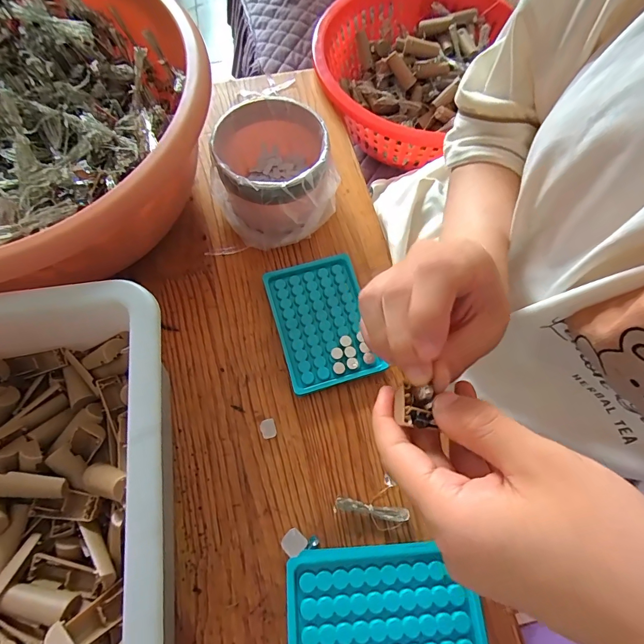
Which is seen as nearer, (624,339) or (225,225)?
(624,339)

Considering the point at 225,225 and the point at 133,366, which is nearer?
the point at 133,366

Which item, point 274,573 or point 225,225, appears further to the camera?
point 225,225

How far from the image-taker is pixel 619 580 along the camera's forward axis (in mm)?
104

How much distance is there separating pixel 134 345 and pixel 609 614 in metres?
0.261

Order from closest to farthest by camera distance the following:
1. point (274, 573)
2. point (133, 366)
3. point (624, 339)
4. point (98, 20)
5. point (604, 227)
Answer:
1. point (624, 339)
2. point (604, 227)
3. point (133, 366)
4. point (274, 573)
5. point (98, 20)

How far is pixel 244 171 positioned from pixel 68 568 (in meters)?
0.402

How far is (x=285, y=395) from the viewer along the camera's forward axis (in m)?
0.361

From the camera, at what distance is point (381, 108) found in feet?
1.838

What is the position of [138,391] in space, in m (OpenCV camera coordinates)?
(-0.119, 0.045, 0.243)

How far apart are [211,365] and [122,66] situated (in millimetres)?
296

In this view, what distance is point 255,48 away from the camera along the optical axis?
707 mm

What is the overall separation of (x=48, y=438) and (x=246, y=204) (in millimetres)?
258

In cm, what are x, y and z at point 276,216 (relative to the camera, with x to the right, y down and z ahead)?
(-4.6, -10.8, 38.3)

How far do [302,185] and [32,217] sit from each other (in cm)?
21.5

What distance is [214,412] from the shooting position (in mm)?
353

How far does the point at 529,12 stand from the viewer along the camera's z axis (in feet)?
0.769

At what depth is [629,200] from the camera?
7.53 inches

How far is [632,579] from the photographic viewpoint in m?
0.103

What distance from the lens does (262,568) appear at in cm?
31.0

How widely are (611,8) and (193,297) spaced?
0.378m

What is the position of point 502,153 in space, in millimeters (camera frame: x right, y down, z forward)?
(140, -130, 289)

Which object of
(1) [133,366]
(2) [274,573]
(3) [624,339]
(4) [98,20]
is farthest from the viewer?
(4) [98,20]
